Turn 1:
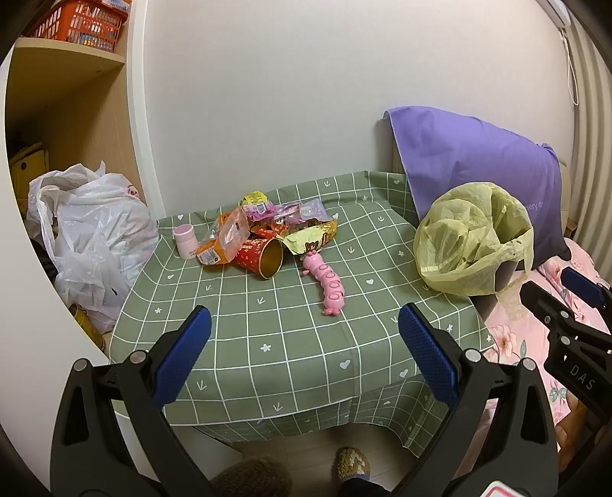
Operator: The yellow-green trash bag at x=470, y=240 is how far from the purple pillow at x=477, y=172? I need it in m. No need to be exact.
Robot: About 0.33 m.
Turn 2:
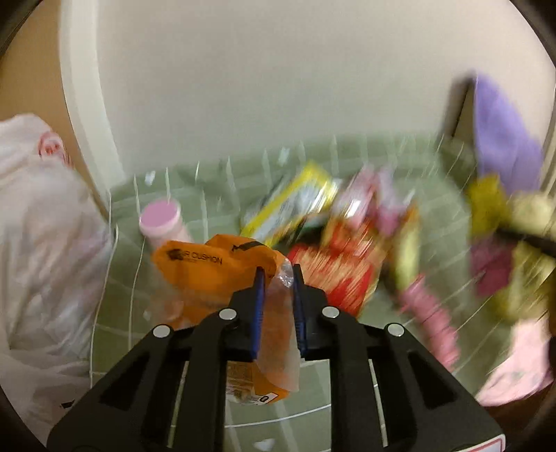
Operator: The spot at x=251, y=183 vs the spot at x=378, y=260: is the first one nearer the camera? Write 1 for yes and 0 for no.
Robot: 0
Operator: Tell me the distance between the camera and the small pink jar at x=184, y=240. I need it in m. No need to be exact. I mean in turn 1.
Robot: About 0.46 m.
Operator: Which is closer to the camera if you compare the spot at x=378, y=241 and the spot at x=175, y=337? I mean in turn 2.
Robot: The spot at x=175, y=337.
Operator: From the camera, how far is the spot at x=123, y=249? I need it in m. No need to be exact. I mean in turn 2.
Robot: About 0.19 m.
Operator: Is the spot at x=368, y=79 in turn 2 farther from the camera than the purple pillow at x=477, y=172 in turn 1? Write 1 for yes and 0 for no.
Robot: 0
